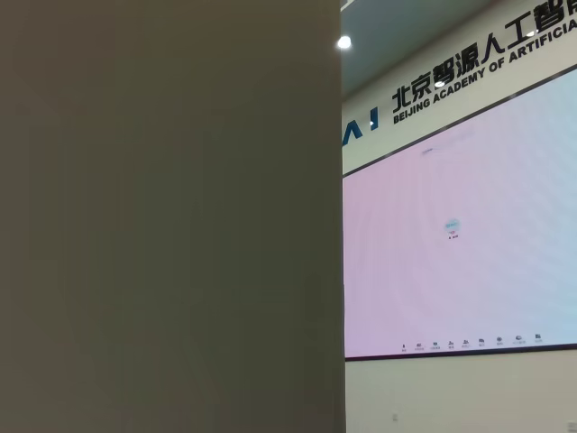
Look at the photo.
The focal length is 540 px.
Identify whichever of point (x=326, y=138) and point (x=275, y=317) lies farther from the camera.

point (x=326, y=138)

Identify whichever of point (x=61, y=108) and point (x=375, y=199) lies farther from the camera.

point (x=375, y=199)

Identify whichever of point (x=530, y=224) and point (x=389, y=369) lies farther from the camera.

point (x=389, y=369)

Need depth of point (x=465, y=126) from the camera. Answer in meters. Number only.

5.48

What is the true 3D distance from point (x=465, y=126) to point (x=375, y=199) in meters? Number only.

1.35

